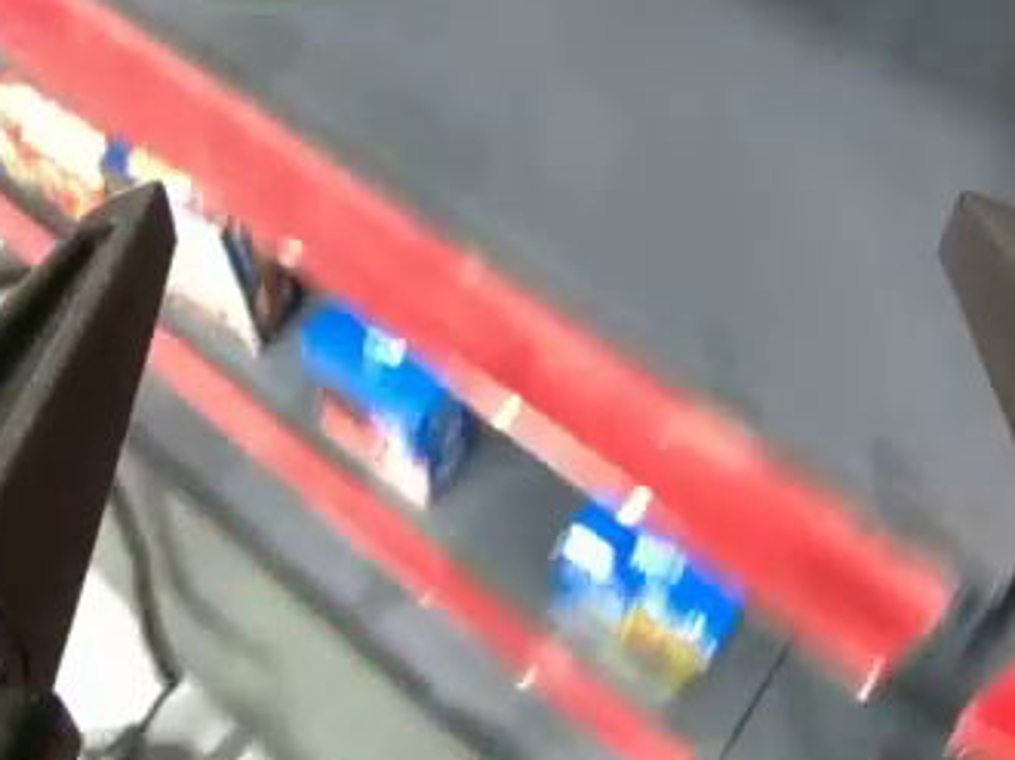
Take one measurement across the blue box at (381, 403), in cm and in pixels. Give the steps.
Physical size ≈ 12.0 cm
Edges: (304, 326), (450, 471)
Apparent size = √((450 − 304)² + (471 − 326)²) = 206 px
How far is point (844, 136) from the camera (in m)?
0.317
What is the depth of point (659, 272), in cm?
29.3
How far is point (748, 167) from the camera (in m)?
0.312
